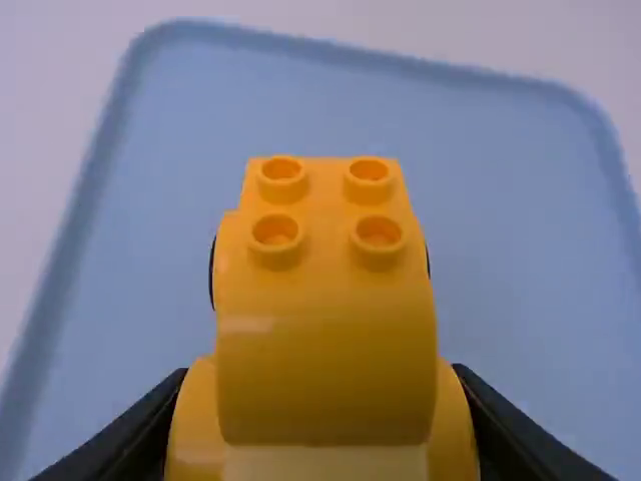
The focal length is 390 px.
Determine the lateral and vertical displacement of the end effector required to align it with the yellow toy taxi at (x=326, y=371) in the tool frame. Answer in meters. right: 0.000, up: 0.028
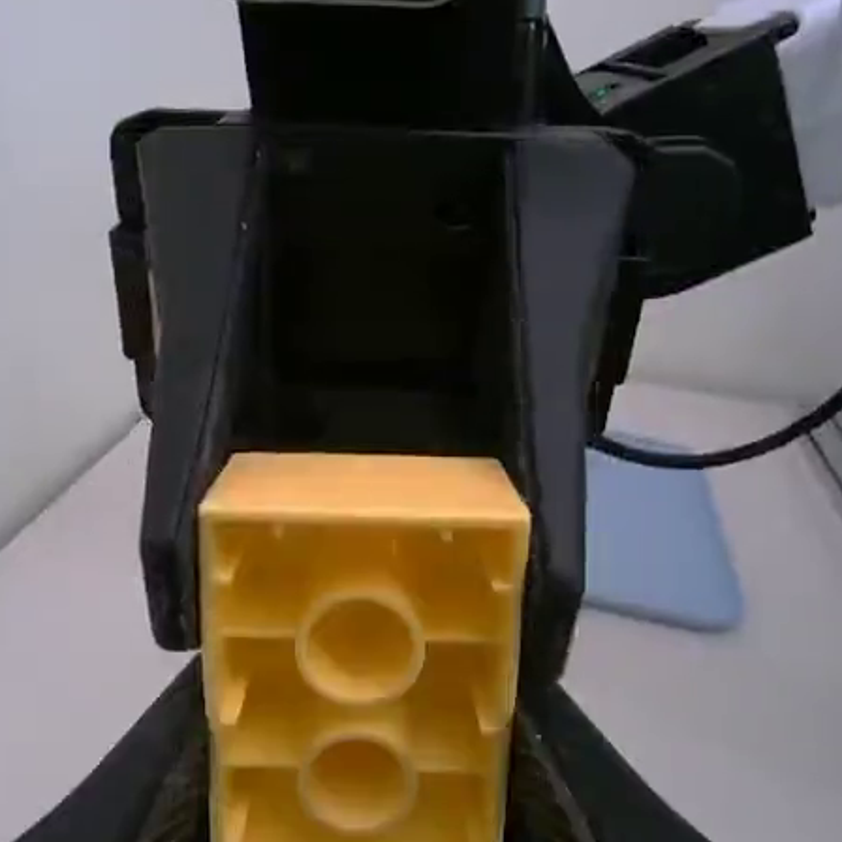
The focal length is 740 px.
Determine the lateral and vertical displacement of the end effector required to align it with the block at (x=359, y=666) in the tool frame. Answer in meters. left: 0.000, up: 0.017
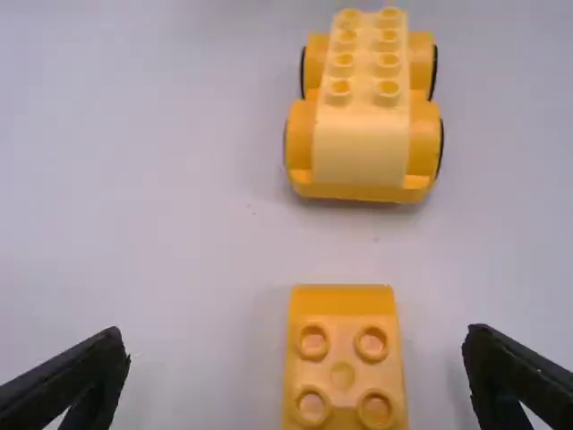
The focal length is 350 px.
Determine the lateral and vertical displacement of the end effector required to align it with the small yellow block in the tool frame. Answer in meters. right: 0.013, down: 0.003
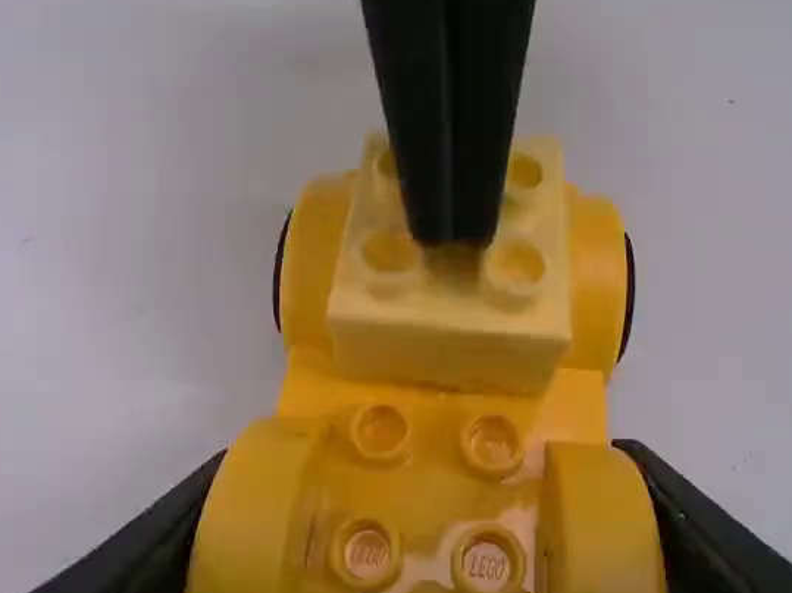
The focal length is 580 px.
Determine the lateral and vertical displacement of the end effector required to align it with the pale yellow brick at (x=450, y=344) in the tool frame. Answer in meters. right: 0.003, up: 0.030
